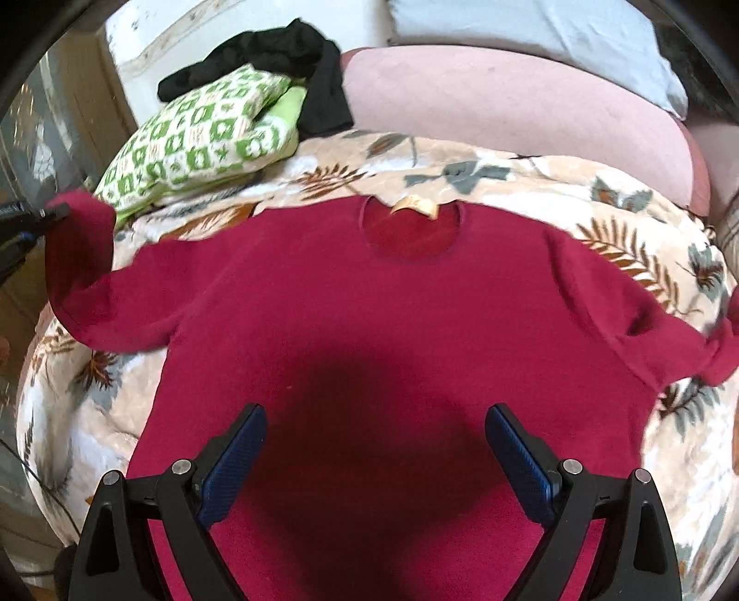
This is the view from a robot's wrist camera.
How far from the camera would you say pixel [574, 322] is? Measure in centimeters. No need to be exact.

~17 cm

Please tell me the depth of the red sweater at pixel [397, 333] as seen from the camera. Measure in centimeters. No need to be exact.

~19 cm

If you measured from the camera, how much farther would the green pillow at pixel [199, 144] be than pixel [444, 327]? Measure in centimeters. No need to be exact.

~11 cm

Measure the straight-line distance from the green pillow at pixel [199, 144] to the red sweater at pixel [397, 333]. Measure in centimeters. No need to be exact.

~39 cm

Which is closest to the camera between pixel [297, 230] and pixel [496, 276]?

pixel [496, 276]

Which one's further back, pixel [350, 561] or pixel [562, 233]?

pixel [562, 233]

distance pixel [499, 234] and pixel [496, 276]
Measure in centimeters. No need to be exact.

~5 cm

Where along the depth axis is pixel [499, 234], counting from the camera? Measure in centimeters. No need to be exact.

~23 cm

